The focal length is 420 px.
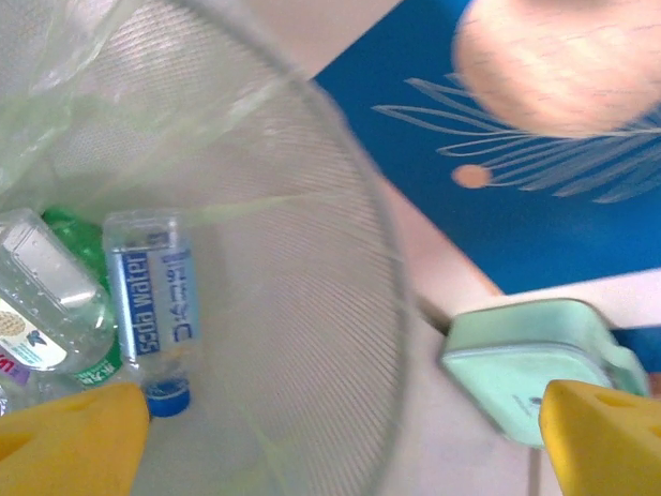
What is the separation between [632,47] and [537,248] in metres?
0.26

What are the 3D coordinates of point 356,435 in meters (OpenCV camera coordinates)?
(0.012, 0.090, 0.202)

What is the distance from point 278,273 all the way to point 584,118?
11.77 inches

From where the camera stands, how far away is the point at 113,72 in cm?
20.6

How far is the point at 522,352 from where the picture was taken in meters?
0.56

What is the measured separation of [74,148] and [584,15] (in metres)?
0.36

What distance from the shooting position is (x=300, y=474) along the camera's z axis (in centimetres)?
21.5

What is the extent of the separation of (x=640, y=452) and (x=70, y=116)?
267 mm

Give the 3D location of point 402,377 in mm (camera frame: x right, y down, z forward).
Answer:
(37, 66, 214)

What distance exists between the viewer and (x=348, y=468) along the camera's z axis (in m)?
0.19

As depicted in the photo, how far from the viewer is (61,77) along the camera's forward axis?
197 mm

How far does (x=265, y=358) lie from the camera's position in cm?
29.3

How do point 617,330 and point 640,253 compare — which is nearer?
point 640,253

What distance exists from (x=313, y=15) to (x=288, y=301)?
0.25m

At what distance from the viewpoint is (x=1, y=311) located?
0.839 feet

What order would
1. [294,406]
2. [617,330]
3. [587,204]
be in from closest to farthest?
[294,406] < [587,204] < [617,330]

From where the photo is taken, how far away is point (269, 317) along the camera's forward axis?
29.6 cm

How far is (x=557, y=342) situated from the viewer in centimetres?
52.9

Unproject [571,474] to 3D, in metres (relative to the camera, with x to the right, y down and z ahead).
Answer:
(0.048, 0.045, 0.082)

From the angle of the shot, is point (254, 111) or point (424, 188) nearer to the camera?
point (254, 111)

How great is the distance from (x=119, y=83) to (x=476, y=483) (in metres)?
0.73

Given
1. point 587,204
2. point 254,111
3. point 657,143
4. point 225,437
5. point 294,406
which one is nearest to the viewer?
point 254,111
